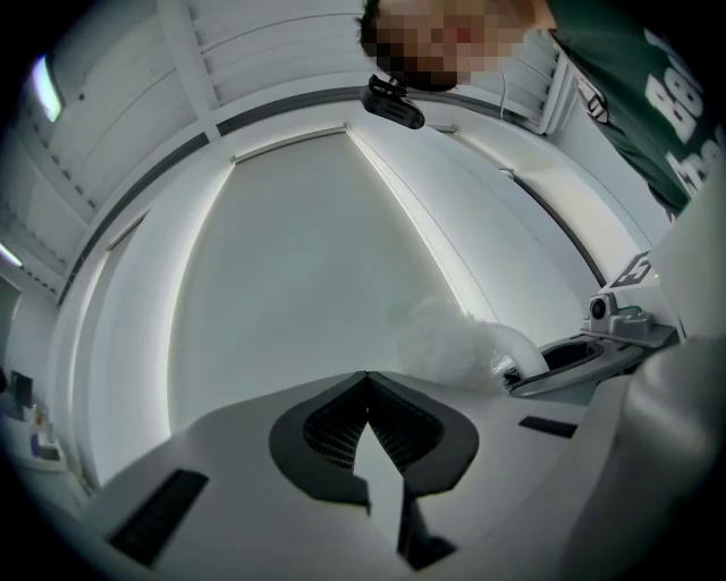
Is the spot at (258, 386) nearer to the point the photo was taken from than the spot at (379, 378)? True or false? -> false
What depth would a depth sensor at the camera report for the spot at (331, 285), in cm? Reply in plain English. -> Around 35 centimetres.
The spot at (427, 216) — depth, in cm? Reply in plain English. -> That's 39 centimetres.
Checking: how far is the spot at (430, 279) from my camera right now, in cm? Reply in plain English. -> The spot at (430, 279) sits about 35 centimetres away.
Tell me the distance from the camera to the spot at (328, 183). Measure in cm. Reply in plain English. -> About 56 centimetres from the camera.
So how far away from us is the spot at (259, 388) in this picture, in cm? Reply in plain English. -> It's about 26 centimetres away.
